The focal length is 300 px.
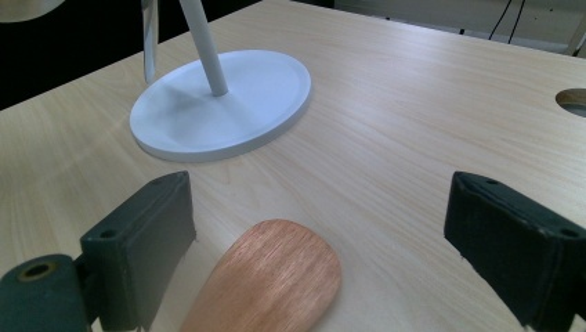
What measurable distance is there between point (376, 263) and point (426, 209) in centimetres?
5.7

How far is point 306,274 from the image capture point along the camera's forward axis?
184mm

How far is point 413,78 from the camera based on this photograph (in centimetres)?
33.8

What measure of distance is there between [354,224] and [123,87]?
376mm

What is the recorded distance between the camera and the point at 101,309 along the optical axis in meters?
0.062

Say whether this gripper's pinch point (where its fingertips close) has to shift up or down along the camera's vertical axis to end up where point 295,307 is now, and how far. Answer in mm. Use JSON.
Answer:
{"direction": "down", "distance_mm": 75}

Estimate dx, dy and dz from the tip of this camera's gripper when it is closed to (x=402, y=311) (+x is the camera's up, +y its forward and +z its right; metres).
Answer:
(-0.076, 0.057, 0.054)

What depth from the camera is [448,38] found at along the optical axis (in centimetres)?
39.2

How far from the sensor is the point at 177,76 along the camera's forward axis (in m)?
0.385

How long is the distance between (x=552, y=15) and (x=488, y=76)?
1.119 m

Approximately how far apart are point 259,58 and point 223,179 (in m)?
0.198

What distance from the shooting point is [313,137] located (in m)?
0.287

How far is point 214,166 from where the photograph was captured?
0.904 ft

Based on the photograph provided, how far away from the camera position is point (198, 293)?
0.185 m

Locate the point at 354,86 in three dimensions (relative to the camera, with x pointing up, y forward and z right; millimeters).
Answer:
(90, 342, 70)

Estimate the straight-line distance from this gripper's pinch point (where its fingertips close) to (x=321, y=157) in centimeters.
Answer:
15.6

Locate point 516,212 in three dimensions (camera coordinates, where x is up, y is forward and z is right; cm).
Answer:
(-1.1, 6.9, 5.2)

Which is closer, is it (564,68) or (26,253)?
(26,253)

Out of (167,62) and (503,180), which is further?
(167,62)

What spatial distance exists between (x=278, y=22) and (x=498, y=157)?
408 mm

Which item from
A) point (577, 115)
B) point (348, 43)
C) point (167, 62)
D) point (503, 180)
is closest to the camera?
point (503, 180)

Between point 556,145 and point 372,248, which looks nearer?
point 372,248

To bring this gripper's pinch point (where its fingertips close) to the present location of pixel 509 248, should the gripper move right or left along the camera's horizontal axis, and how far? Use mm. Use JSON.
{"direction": "right", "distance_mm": 42}

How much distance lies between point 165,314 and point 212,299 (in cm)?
3.3

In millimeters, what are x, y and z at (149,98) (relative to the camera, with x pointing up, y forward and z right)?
(79, 356, -170)

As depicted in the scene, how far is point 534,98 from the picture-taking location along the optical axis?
285mm

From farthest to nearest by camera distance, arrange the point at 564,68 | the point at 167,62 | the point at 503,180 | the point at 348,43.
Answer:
the point at 167,62
the point at 348,43
the point at 564,68
the point at 503,180
